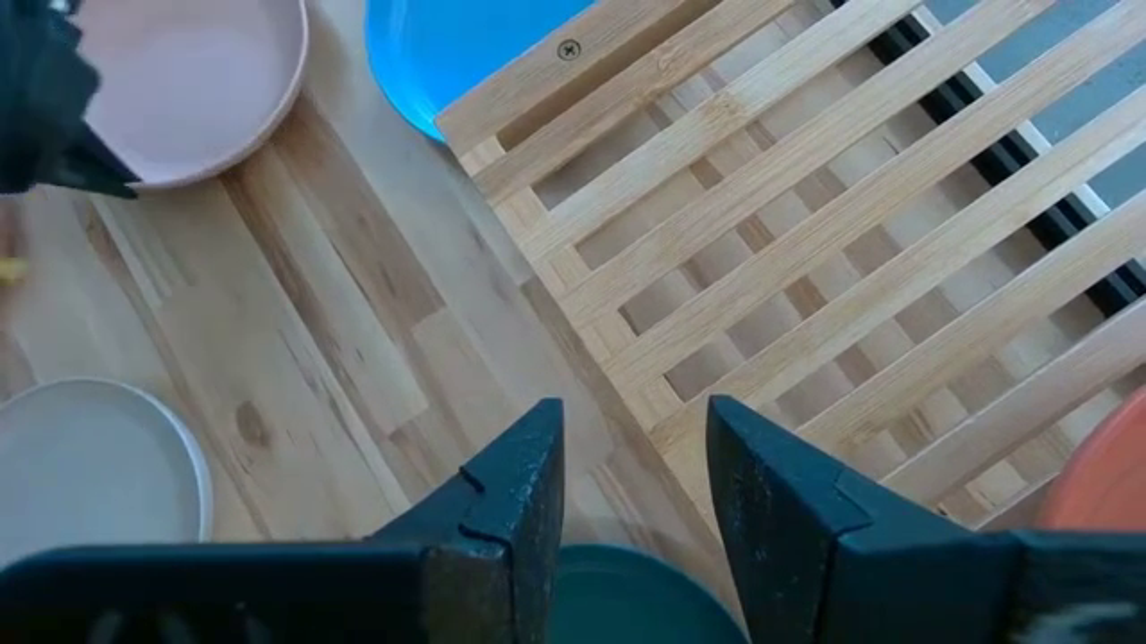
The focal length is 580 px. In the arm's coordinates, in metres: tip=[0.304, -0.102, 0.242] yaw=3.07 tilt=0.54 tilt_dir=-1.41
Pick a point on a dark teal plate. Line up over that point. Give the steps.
Dark teal plate: at (627, 600)
Going straight down, the gripper lands at: (651, 423)
Gap right in the picture ≈ -0.019 m
Gap up in the picture ≈ -0.102 m
Picture right, in the arm's axes = (cos(yaw), sin(yaw)) = (cos(3.07), sin(3.07)) = (-0.997, 0.072)
Picture up, in the arm's axes = (-sin(yaw), cos(yaw)) = (-0.072, -0.997)
Move = gap right × picture right + gap up × picture up = -0.019 × (-0.997, 0.072) + (-0.102) × (-0.072, -0.997) = (0.026, 0.100) m
New position = tip + move = (0.304, -0.102) + (0.026, 0.100) = (0.330, -0.002) m
Distance to move = √(0.026² + 0.100²) = 0.103 m
Lined up already (within 0.02 m)? 0.103 ≥ 0.02, so no
